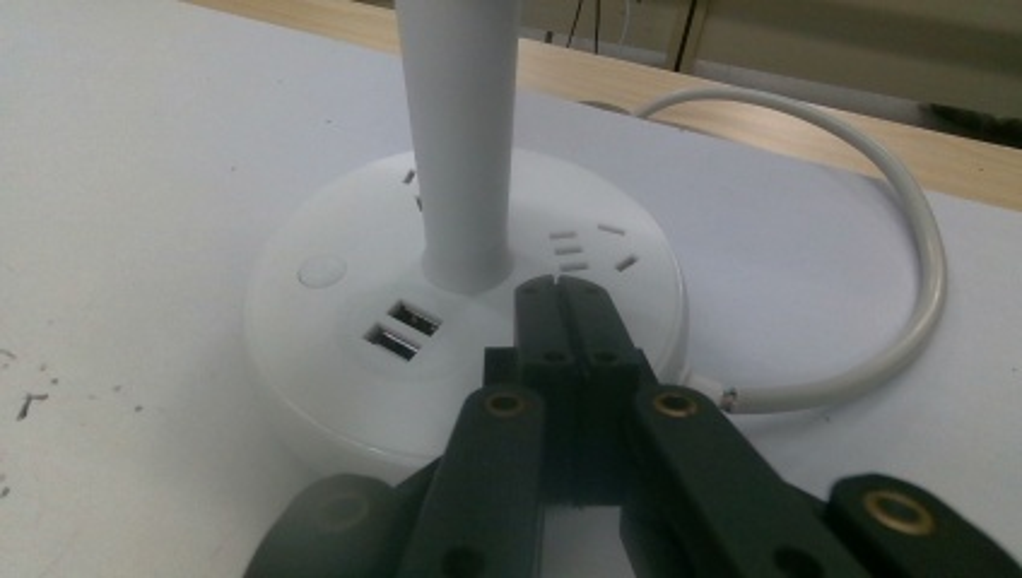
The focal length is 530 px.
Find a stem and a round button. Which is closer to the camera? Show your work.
Stem: at (459, 145), depth ~ 10.4 cm
Round button: at (319, 275), depth ~ 13.5 cm
Compare the depths: 10.4 < 13.5
Closer: stem
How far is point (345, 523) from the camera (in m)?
0.052
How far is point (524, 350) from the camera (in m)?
0.081
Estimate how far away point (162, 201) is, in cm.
20.0
